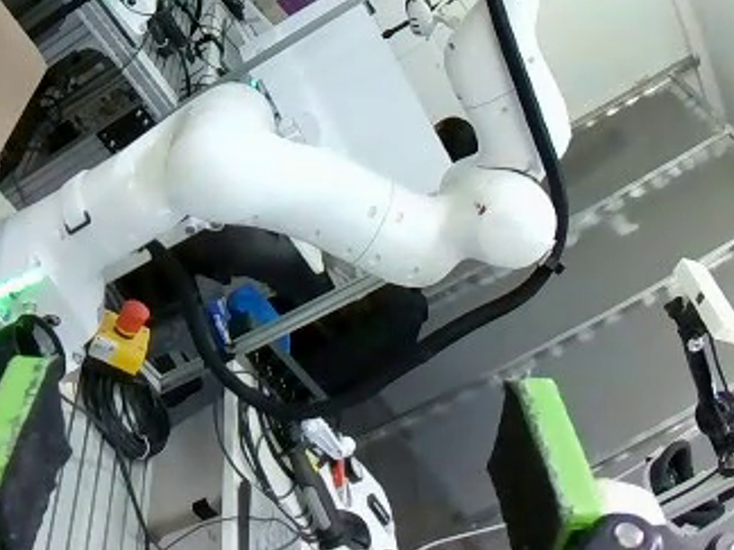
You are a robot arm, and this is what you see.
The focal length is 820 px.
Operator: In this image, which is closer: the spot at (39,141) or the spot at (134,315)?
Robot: the spot at (134,315)
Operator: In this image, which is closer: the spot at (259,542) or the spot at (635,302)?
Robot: the spot at (259,542)
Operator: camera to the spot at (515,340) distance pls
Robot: 10.2 ft
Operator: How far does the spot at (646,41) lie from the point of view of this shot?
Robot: 11.4 ft
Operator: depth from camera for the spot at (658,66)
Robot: 11.6 ft
